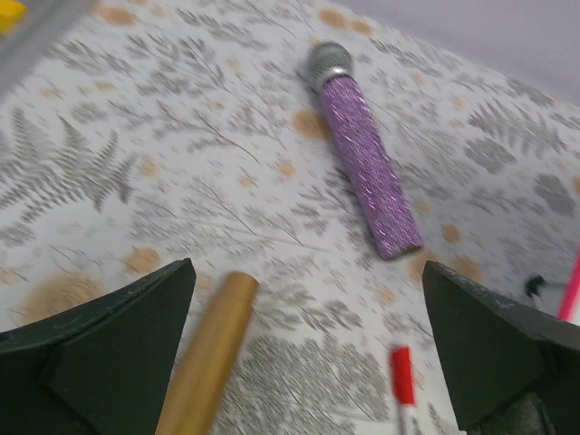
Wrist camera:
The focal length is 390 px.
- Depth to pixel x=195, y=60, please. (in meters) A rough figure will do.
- ~0.40 meters
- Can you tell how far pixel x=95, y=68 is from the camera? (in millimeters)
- ~361 millimeters
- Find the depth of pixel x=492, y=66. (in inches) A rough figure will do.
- ~22 inches
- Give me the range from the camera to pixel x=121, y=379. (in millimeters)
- ~97 millimeters
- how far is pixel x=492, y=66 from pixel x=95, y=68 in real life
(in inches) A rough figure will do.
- ~21 inches
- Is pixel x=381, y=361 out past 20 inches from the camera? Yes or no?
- no
